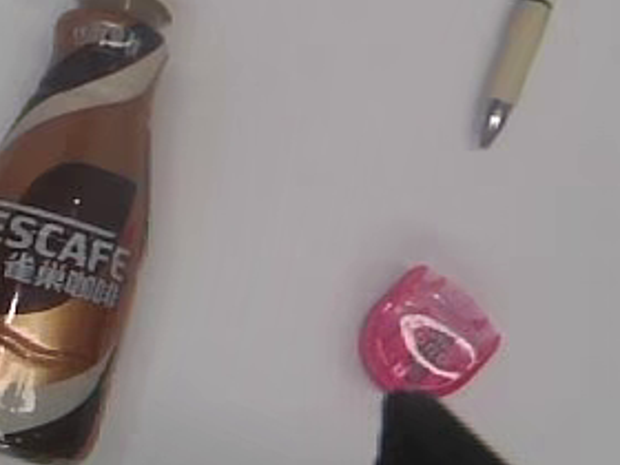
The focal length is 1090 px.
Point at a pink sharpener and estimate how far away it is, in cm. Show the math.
Pixel: (428, 337)
Opposite edges: (383, 386), (467, 295)
Size in pixels = √((467 - 383)² + (386 - 295)²) = 124 px
Real size ≈ 4.0 cm
Depth = focal length × real size / size in pixels = 1090 × 4.0 / 124 = 35.2 cm
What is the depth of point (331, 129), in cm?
37.5
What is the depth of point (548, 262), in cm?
36.7
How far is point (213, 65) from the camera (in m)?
0.38
